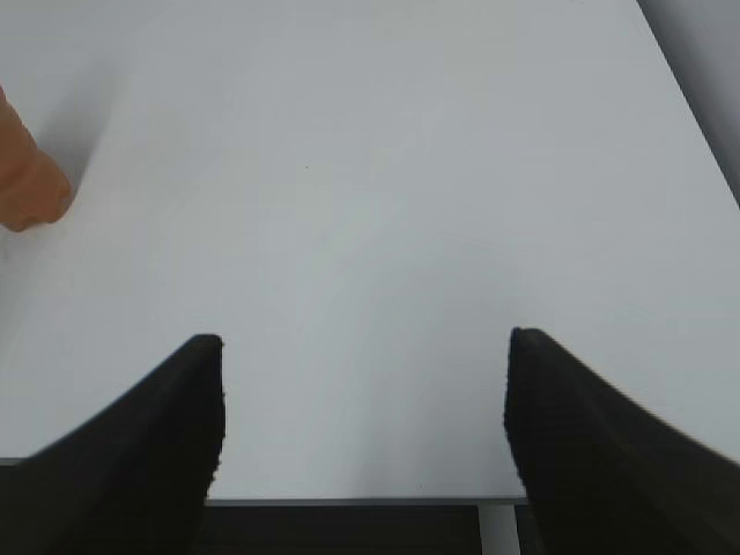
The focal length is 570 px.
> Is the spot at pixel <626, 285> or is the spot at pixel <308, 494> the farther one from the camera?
The spot at pixel <626, 285>
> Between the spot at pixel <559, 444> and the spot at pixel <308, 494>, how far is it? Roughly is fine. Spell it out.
Eleven inches
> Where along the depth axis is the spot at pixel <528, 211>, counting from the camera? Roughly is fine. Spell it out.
Eighteen inches
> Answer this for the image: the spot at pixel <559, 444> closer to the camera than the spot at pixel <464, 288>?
Yep
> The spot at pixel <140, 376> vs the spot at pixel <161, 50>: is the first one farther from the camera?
Nope
